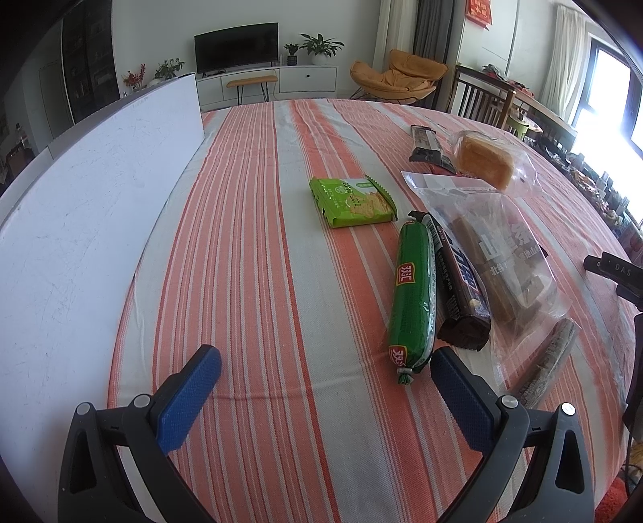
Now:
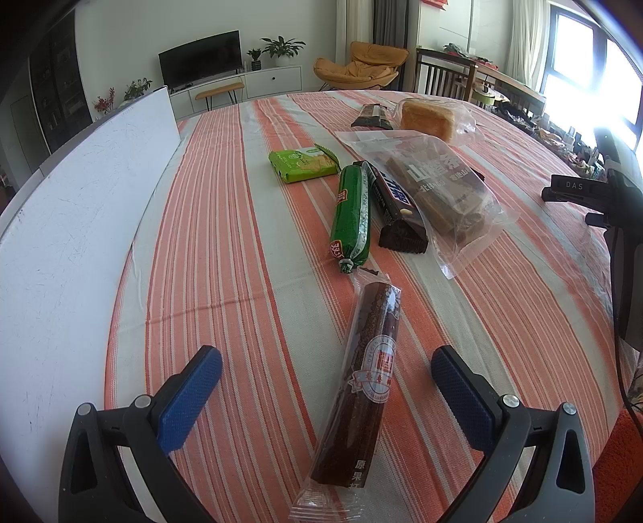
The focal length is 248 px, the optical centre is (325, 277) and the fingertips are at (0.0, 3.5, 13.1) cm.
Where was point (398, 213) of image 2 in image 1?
[468, 307]
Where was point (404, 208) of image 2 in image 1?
[473, 298]
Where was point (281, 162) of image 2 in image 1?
[326, 196]
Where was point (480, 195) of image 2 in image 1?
[543, 281]
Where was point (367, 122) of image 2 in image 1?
[428, 158]
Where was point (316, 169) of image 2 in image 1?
[369, 214]
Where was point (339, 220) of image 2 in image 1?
[405, 314]
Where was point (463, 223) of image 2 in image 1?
[524, 317]
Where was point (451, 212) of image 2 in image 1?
[514, 302]
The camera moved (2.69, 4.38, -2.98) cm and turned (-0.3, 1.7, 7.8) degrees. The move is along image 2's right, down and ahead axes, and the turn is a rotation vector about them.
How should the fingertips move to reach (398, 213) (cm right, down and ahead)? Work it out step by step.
Same point in image 1: (468, 307)
Lens distortion: large, but it mostly cancels out here
Without the rotation = (468, 307) rotated by (0.3, -1.7, -7.8) degrees = (461, 286)
Shift in y = 286 - 213 = 73 px
Pixels from centre = 286 - 277 = 9 px
Depth = (focal length * move down - pixels from centre * move ahead) / shift = (248 * 4.38 - 9 * (-2.98)) / 73 = (1086.24 - (-26.82)) / 73 = 1113.06 / 73 = 15.2 cm
Right of the camera: about 4.8 cm
Down from the camera: about -4.1 cm
Offset = (right, down, depth) - fingertips = (4.8, -4.1, 15.2) - (0.0, 3.5, 13.1) = (4.8, -7.6, 2.1) cm
Between the fingers? no
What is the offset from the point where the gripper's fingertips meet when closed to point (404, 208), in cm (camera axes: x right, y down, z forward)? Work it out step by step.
Same point in image 1: (473, 298)
Lens distortion: large, but it mostly cancels out here
Without the rotation = (473, 298) rotated by (0.3, -1.7, -7.8) degrees = (465, 277)
Shift in y = 277 - 208 = 69 px
Pixels from centre = 277 - 277 = 0 px
Depth = (focal length * move down - pixels from centre * move ahead) / shift = (248 * 4.38 - 0 * (-2.98)) / 69 = (1086.24 - 0) / 69 = 1086.24 / 69 = 15.7 cm
Right of the camera: about 5.4 cm
Down from the camera: about -4.6 cm
Offset = (right, down, depth) - fingertips = (5.4, -4.6, 15.7) - (0.0, 3.5, 13.1) = (5.4, -8.1, 2.6) cm
Between the fingers? no
